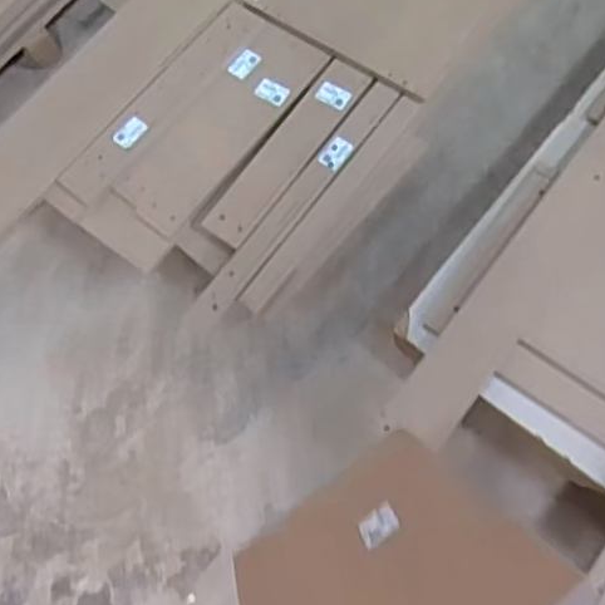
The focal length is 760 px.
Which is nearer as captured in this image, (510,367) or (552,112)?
(510,367)

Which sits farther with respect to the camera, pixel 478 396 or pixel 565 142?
pixel 565 142

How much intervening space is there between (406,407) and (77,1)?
1.20 m

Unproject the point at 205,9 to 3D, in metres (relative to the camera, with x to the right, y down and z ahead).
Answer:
(-0.189, -0.570, 1.440)

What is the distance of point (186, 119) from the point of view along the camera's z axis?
1401 millimetres

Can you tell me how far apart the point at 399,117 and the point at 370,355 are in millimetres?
445

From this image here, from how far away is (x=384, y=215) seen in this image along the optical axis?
1.44m

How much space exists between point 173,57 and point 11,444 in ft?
2.59

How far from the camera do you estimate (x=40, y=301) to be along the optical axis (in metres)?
1.48

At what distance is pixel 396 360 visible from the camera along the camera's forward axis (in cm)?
142.0

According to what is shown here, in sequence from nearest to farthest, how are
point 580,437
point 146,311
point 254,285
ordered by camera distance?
point 580,437, point 254,285, point 146,311

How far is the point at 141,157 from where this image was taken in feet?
4.53

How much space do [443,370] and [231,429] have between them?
402mm

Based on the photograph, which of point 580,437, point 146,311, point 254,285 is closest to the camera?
point 580,437

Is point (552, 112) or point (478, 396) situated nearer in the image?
point (478, 396)

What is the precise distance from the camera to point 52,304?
1478 mm

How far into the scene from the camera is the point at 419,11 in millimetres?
1439

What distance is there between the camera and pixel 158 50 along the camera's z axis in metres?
1.42

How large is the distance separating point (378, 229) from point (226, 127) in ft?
1.13

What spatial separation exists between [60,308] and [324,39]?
733 mm

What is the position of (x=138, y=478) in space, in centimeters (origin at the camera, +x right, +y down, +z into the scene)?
(-29.2, 31.4, 136.7)

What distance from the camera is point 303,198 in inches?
53.52

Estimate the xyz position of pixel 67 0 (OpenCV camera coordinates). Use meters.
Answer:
(-0.513, -0.658, 1.607)
